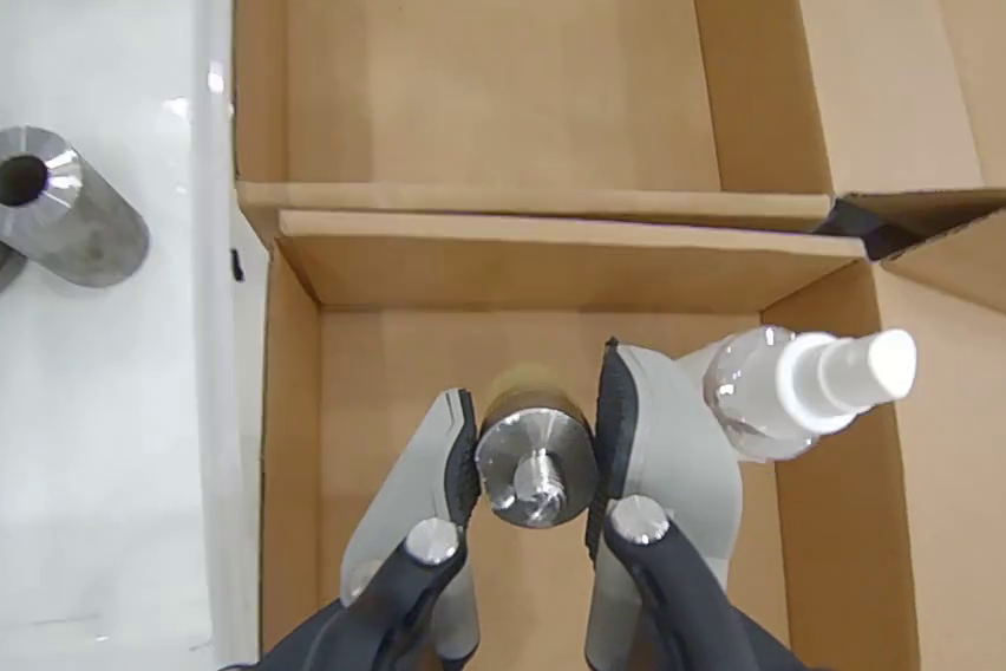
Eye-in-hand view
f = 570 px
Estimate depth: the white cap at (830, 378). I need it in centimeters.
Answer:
Depth: 13.1 cm.
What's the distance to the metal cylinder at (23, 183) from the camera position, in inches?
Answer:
Depth: 6.9 in.
